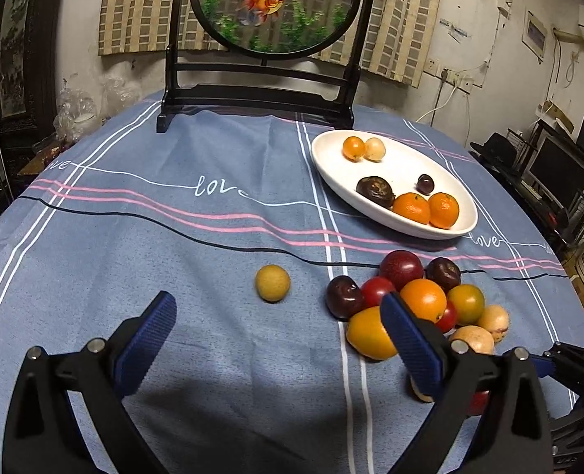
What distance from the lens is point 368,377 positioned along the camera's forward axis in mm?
154

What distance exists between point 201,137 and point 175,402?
1.117ft

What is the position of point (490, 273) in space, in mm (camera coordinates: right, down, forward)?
(252, 51, 249)

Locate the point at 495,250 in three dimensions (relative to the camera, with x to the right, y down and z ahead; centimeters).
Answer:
(29.6, 2.5, 28.2)

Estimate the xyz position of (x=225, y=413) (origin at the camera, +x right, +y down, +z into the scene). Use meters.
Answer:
(-0.036, 0.104, 0.119)

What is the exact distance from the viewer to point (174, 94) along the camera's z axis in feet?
1.247

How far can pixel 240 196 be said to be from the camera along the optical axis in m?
0.252

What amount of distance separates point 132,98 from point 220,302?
1221 mm

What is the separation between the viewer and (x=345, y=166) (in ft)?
1.157

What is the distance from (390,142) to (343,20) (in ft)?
0.813

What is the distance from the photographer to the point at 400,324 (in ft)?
0.307

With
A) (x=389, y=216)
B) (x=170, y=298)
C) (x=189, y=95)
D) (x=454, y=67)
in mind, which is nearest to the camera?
(x=170, y=298)

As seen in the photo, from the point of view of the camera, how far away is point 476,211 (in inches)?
11.28

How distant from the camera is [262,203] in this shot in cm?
26.3

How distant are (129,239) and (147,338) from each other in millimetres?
141

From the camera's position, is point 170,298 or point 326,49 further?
point 326,49

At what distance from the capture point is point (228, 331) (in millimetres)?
157

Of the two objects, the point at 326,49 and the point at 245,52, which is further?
the point at 326,49

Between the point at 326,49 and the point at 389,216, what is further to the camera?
the point at 326,49

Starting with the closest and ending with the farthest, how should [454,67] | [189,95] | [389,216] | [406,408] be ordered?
[406,408]
[389,216]
[189,95]
[454,67]

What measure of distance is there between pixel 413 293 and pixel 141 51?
1.214 m

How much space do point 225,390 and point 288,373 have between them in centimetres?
4.2

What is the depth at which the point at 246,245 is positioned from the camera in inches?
8.53
